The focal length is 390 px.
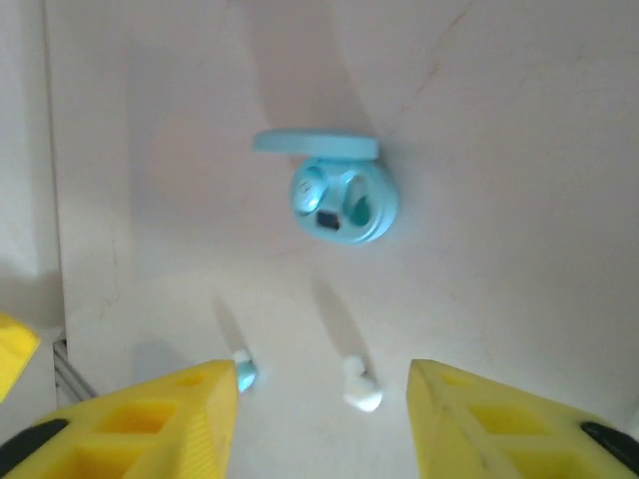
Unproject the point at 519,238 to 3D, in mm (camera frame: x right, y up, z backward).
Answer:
(77, 1, -148)

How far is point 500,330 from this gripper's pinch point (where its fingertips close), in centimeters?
9.5

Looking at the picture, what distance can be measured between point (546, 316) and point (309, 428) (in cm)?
15.7

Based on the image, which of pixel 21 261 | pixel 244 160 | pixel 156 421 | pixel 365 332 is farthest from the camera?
pixel 21 261

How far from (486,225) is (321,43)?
4.96 inches

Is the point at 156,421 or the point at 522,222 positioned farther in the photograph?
the point at 522,222

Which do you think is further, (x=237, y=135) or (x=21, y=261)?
(x=21, y=261)

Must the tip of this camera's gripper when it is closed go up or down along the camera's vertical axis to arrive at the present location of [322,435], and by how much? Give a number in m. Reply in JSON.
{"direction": "down", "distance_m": 0.083}

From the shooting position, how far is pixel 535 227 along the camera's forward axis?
0.474 feet

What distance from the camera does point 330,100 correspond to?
0.667 ft

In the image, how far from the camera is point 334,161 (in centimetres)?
18.3

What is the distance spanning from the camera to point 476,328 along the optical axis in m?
0.163

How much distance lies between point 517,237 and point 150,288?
32.7 cm

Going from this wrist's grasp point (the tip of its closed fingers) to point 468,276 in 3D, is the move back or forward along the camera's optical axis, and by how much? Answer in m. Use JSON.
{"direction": "forward", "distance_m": 0.069}

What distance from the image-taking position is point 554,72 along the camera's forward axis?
5.34 inches

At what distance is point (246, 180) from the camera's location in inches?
10.11

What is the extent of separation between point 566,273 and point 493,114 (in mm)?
65

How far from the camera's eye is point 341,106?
19.9 cm

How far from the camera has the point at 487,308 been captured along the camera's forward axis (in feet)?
0.522

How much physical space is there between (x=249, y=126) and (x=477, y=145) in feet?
0.483

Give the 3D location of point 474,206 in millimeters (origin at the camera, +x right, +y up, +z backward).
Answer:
(64, 14, -159)

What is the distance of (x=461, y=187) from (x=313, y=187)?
0.218ft

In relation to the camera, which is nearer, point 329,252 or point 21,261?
point 329,252

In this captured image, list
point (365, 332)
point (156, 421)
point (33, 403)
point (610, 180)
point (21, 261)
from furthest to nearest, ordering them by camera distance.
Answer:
1. point (33, 403)
2. point (21, 261)
3. point (365, 332)
4. point (610, 180)
5. point (156, 421)

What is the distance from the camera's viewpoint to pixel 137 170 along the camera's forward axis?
0.366m

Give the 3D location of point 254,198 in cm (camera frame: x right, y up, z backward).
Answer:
(-4.1, 2.7, -25.3)

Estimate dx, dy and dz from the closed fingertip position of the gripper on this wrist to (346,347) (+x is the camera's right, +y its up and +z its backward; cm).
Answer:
(1.5, -2.5, -11.8)
